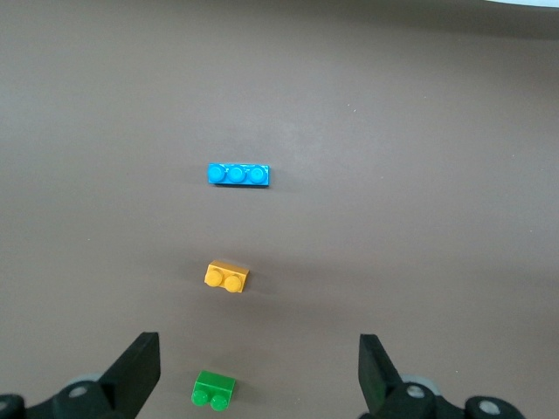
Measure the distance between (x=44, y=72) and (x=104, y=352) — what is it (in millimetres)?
490

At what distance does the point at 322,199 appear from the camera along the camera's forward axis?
569 mm

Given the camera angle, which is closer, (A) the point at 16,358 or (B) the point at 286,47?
(B) the point at 286,47

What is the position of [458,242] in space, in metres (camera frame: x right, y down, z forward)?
(0.298, 0.049, 0.570)

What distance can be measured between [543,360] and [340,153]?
0.501 m

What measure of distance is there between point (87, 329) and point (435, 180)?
65.3cm

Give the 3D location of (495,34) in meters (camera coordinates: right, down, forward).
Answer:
(0.348, -0.292, 0.547)

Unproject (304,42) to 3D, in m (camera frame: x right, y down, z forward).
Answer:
(0.036, -0.281, 0.553)

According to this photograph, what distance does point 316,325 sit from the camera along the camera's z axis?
1.911ft

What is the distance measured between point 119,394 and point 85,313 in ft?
1.852

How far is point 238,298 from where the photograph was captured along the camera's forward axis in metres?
0.582

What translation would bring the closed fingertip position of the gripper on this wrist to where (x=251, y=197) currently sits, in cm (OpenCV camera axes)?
(-4.2, -8.8, 40.7)

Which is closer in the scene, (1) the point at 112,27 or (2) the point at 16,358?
(1) the point at 112,27

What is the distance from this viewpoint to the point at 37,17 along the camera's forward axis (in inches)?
21.95

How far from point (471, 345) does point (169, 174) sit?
23.46 inches

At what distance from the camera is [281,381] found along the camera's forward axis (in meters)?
0.590

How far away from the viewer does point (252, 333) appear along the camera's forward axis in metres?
0.585

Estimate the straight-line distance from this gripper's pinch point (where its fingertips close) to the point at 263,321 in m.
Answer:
0.438

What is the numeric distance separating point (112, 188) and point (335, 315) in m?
0.439

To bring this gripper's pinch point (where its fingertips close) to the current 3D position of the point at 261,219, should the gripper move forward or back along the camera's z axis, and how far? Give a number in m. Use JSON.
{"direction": "forward", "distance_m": 0.409}

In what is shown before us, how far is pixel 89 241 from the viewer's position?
58.0 centimetres

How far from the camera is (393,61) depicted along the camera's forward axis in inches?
21.78

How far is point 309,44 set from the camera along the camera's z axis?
0.554 meters

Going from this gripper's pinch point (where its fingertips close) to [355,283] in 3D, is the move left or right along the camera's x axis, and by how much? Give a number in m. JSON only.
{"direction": "right", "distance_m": 0.136}
